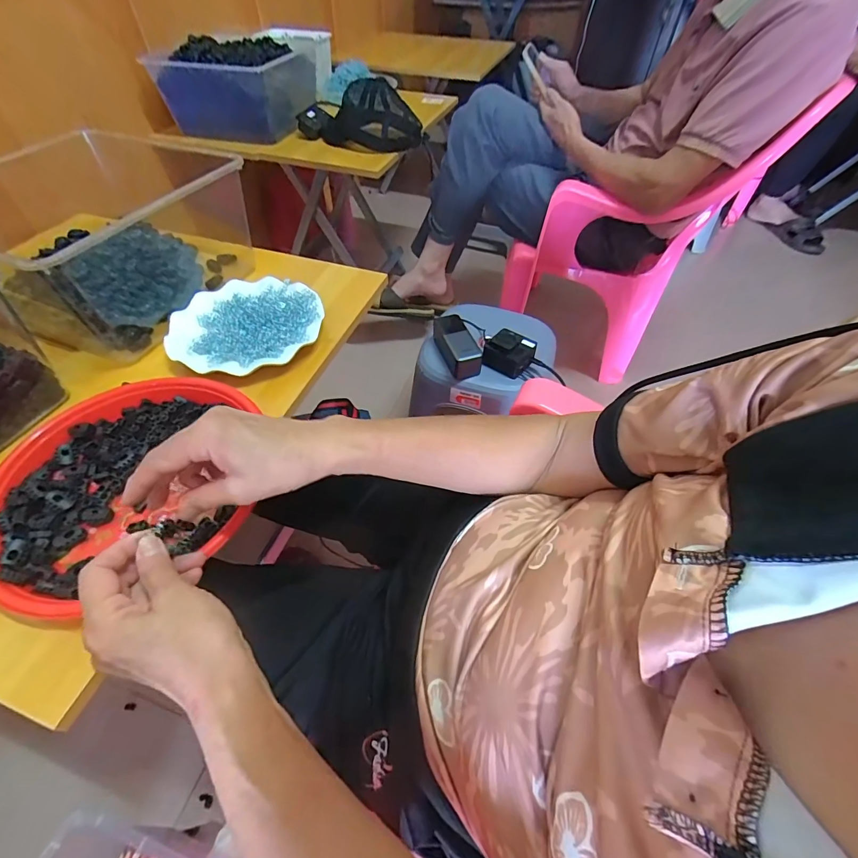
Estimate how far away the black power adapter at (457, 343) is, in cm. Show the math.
Endpoints: (440, 315), (474, 376)
Actual size ≈ 13.3 cm
Size in the image = √((474 - 440)² + (376 - 315)²) = 70 px
Focal length ≈ 420 px
Distance from the camera = focal length · actual size / size in the image = 420 · 13.3 / 70 = 79.8 cm
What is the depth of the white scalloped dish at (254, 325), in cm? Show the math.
Endpoints: (164, 351), (323, 303)
Actual size ≈ 21.1 cm
Size in the image = √((323 - 164)² + (351 - 303)²) = 166 px
Distance from the camera = focal length · actual size / size in the image = 420 · 21.1 / 166 = 53.4 cm
